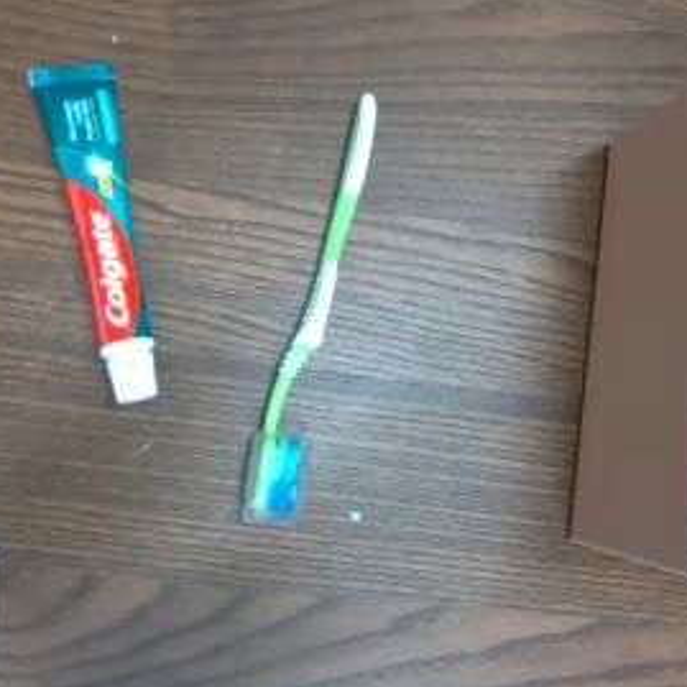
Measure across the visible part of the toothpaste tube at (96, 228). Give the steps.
Real span ≈ 14.4 cm
Endpoints: (70, 66), (125, 401)
Span in pixels = sqrt((125 - 70)^2 + (401 - 66)^2) = 339 px
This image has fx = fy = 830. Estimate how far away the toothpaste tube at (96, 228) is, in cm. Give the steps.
Depth = focal length * real span / span in pixels = 830 * 14.4 / 339 = 35.3 cm
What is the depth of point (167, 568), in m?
0.33
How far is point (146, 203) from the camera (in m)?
0.35
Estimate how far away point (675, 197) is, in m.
0.32
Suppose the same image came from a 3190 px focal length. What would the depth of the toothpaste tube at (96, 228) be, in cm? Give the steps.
Depth = focal length * real span / span in pixels = 3190 * 14.4 / 339 = 135.5 cm
